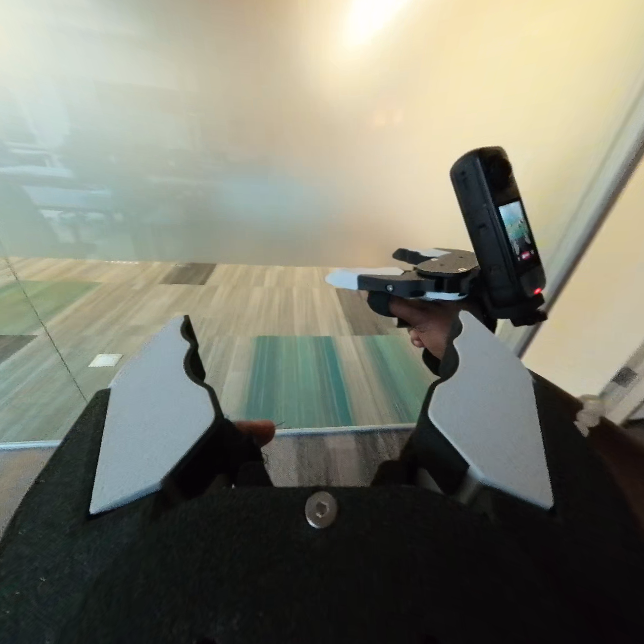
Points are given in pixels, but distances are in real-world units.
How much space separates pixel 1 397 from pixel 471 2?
8.376 ft

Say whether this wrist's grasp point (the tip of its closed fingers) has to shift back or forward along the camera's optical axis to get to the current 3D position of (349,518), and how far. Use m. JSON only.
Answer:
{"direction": "back", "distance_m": 0.096}

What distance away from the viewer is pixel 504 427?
0.068m

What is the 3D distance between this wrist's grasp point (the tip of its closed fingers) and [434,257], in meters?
0.186

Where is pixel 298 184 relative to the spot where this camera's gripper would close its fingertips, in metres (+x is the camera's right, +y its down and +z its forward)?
(-0.070, -0.402, 0.666)

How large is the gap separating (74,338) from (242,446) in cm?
253.4

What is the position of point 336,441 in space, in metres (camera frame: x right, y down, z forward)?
(0.079, 0.630, 1.424)

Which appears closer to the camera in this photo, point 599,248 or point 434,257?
point 434,257

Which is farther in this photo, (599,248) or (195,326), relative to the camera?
(195,326)

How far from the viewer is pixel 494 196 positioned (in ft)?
0.585

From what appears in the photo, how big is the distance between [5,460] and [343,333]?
1.994m

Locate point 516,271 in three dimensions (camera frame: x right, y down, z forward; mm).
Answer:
(132, -35, 184)

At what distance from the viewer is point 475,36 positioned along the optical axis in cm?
68.4

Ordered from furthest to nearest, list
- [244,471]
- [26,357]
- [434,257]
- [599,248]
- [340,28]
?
1. [26,357]
2. [599,248]
3. [340,28]
4. [434,257]
5. [244,471]

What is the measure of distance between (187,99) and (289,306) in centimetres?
195.3

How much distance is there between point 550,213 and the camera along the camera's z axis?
38.03 inches

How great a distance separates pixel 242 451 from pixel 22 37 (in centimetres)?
104.0

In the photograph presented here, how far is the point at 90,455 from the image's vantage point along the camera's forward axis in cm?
6.3

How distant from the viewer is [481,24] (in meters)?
0.673

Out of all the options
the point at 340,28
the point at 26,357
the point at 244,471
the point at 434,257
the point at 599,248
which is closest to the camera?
the point at 244,471

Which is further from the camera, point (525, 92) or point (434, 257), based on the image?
point (525, 92)

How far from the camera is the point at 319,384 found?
1758 millimetres

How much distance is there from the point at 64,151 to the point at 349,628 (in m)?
1.069

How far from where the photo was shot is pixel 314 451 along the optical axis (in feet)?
4.479

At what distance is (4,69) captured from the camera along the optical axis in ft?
2.017

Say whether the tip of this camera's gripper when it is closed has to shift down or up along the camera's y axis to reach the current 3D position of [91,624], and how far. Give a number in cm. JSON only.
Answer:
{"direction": "down", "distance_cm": 5.2}

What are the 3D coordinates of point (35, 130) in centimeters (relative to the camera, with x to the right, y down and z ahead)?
(-71.7, -48.0, 67.7)
